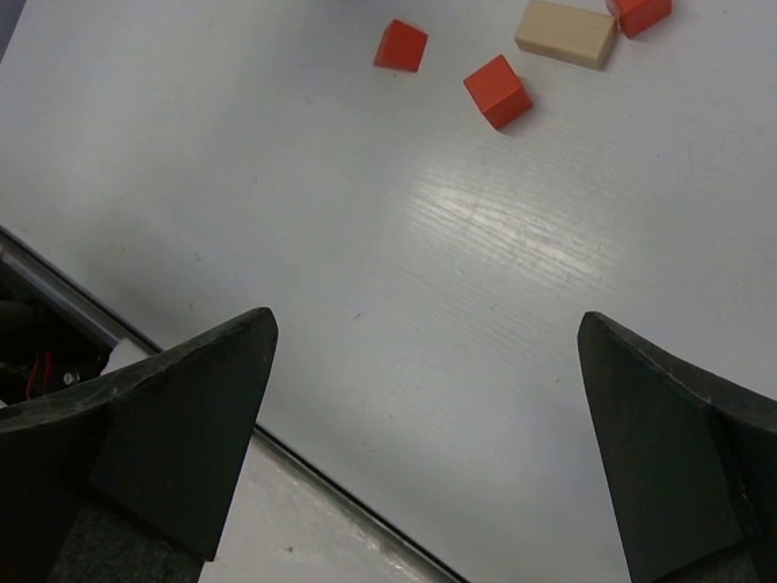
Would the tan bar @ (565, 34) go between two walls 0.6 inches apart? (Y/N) N
